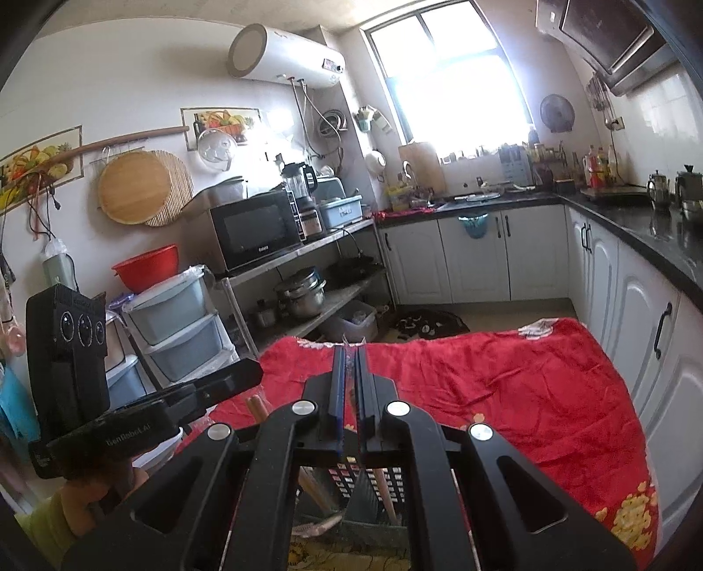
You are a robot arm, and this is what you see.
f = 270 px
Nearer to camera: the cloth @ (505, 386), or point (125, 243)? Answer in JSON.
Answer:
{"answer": "cloth @ (505, 386)"}
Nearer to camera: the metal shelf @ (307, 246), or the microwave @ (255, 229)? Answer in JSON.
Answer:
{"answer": "microwave"}
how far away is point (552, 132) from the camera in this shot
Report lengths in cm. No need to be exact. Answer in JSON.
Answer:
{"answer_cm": 130}
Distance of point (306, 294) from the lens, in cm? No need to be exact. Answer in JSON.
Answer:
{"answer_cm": 130}
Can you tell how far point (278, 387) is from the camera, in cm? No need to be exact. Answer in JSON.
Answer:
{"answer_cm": 56}
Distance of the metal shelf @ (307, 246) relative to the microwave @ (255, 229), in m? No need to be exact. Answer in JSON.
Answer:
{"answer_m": 0.30}
